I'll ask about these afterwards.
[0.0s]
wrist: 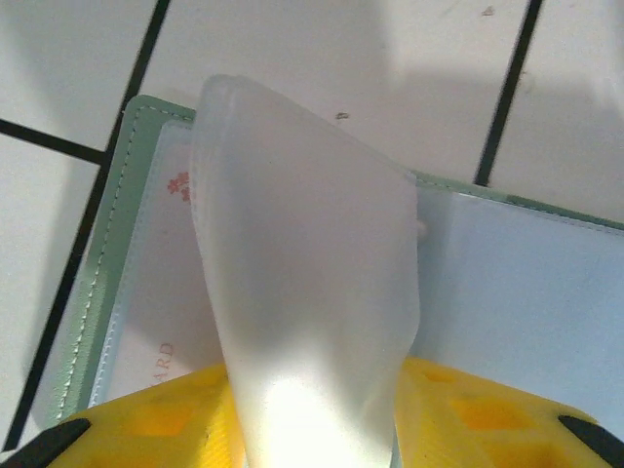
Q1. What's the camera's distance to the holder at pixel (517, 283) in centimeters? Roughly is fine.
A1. 10 centimetres

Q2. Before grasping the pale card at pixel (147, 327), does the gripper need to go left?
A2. yes

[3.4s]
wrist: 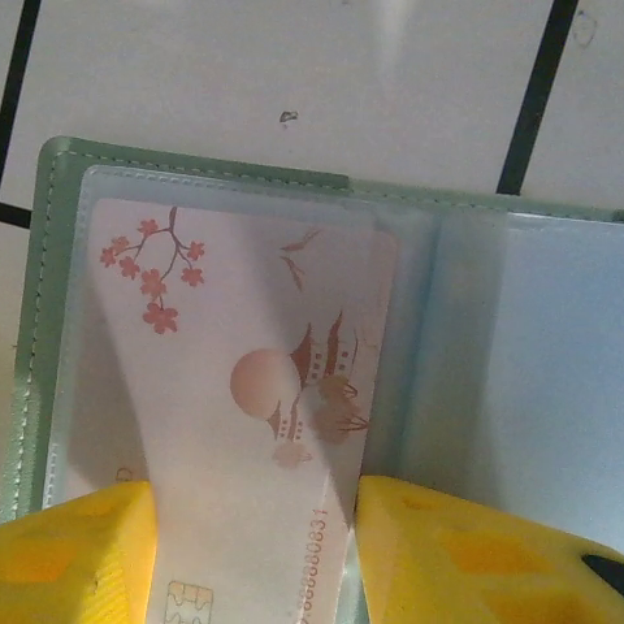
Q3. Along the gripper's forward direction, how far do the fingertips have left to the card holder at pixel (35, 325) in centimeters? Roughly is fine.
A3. 3 centimetres

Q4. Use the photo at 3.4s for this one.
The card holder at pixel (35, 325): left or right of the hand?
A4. left

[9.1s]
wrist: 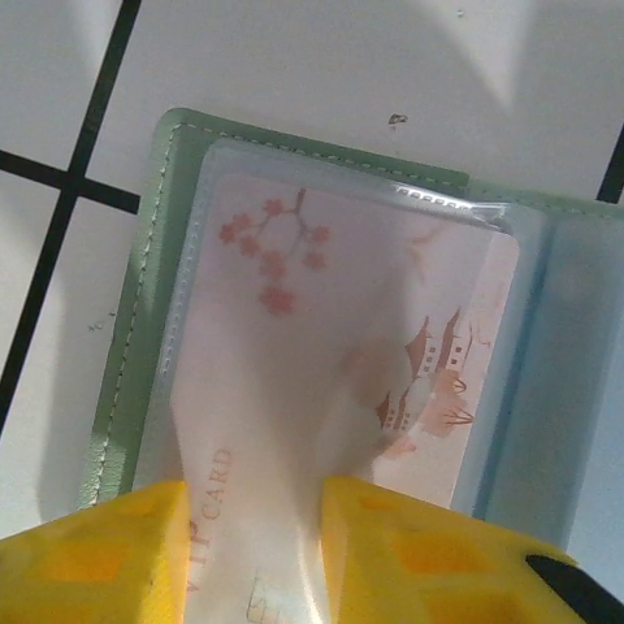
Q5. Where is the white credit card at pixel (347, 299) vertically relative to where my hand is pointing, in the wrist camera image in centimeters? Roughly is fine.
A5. up 3 centimetres

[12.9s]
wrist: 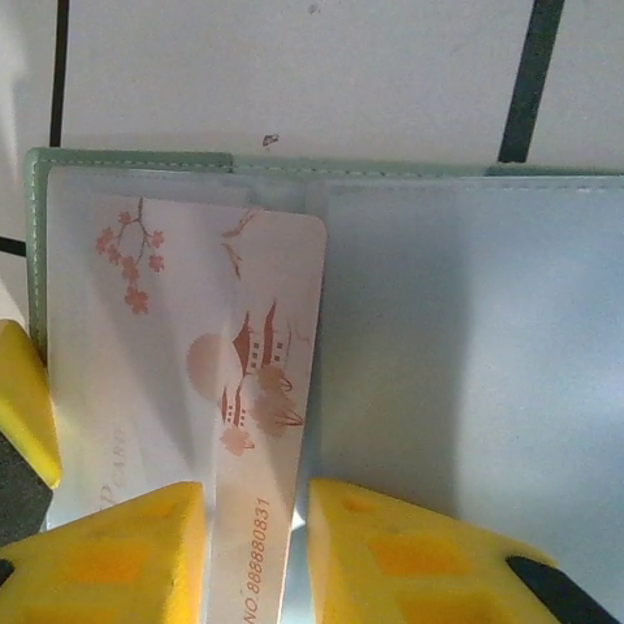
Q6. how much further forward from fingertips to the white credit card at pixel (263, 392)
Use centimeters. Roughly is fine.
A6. 1 centimetre

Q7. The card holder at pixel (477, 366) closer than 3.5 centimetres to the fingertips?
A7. no

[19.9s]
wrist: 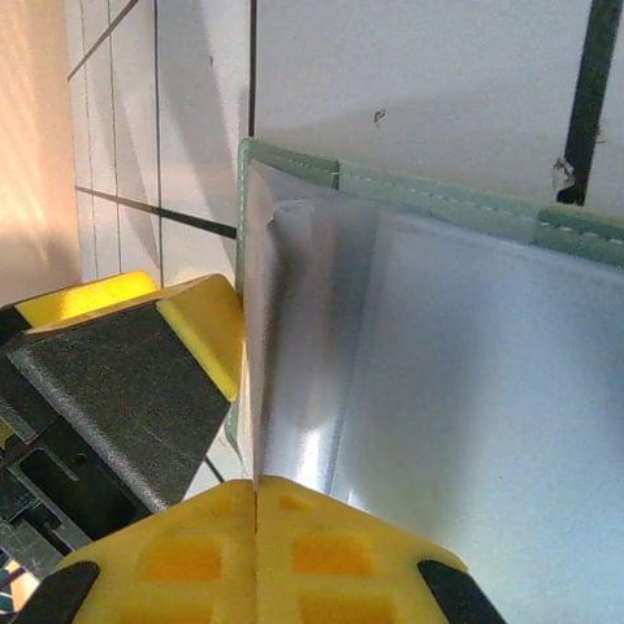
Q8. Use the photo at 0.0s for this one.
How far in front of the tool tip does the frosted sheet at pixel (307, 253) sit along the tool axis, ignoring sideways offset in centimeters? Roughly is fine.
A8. 1 centimetre

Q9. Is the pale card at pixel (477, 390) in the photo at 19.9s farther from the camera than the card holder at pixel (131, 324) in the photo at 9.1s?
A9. no

